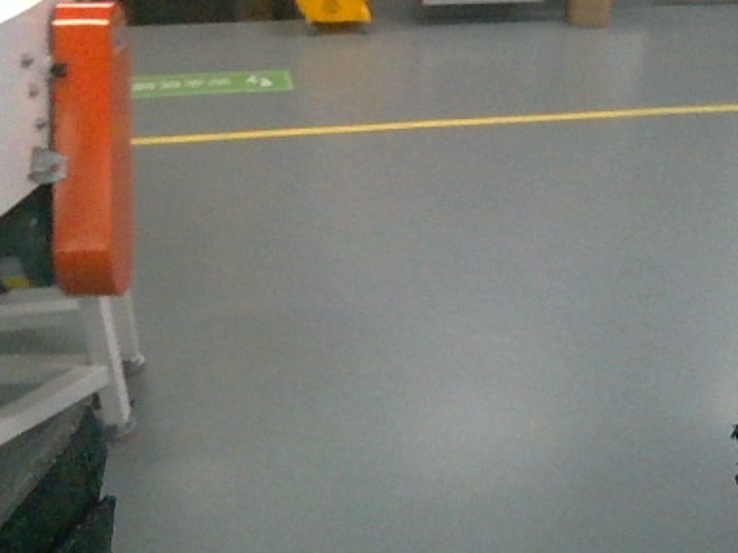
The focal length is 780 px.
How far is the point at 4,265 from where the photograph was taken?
1132mm

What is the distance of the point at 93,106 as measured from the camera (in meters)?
1.115

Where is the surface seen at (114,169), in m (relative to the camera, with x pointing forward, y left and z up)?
(1.153, 0.380, 0.159)

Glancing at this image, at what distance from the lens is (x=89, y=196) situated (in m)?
1.124

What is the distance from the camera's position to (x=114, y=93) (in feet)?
3.761

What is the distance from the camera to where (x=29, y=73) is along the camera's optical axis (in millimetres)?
1051

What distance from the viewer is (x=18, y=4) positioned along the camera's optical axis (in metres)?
1.050

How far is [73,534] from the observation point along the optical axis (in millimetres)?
88

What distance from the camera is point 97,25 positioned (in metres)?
1.105

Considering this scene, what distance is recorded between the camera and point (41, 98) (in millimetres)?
1082
